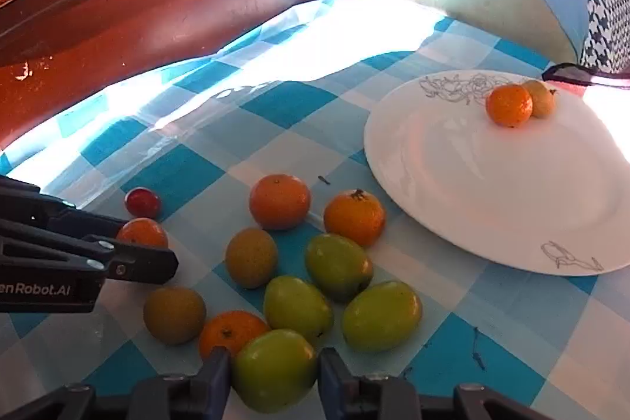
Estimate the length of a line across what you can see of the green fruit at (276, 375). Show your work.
Real size: about 2.3 cm
Endpoints: (258, 337), (291, 404)
Apparent size = sqrt((291 - 258)^2 + (404 - 337)^2) = 75 px
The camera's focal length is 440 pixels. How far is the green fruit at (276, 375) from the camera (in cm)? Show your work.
Distance from the camera = focal length * real size / apparent size = 440 * 2.3 / 75 = 13.5 cm
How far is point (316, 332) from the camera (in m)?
0.180
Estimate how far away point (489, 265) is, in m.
0.199
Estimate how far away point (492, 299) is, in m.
0.188
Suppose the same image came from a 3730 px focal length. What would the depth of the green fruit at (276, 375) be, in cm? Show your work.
Distance from the camera = focal length * real size / apparent size = 3730 * 2.3 / 75 = 114.4 cm
